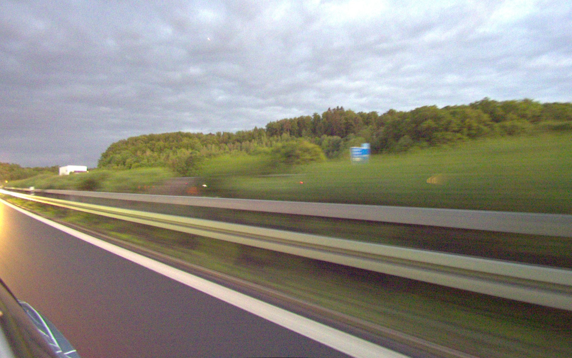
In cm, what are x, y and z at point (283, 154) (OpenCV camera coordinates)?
(62, -605, 7997)

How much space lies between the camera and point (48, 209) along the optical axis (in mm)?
17291

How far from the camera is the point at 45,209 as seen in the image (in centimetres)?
1810

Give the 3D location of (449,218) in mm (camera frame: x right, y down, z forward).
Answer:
(1739, 410, 3078)

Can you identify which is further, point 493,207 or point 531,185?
point 493,207

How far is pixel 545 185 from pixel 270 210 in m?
3.36

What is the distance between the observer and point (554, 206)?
2640 millimetres

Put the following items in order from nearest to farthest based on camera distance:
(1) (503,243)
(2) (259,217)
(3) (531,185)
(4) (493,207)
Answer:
(3) (531,185), (4) (493,207), (1) (503,243), (2) (259,217)

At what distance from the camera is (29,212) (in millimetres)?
16493

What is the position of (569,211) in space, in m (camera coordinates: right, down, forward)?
(2.48, 0.28, 2.57)

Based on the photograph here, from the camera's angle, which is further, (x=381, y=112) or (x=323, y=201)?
(x=323, y=201)

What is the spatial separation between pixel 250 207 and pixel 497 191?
3.46 metres

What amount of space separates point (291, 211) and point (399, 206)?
1548mm

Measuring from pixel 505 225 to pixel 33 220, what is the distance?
16.2 meters

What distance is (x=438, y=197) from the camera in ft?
10.7

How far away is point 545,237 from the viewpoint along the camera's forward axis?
111 inches

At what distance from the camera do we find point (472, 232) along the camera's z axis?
335 centimetres

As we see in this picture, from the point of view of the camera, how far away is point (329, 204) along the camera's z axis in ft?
13.2

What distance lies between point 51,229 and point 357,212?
34.9ft

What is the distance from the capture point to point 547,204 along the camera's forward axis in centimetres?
266

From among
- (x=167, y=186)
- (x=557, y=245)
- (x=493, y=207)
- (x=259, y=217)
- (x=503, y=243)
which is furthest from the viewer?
(x=167, y=186)

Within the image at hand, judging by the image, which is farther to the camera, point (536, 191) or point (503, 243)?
point (503, 243)

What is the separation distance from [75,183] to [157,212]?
32.2 feet
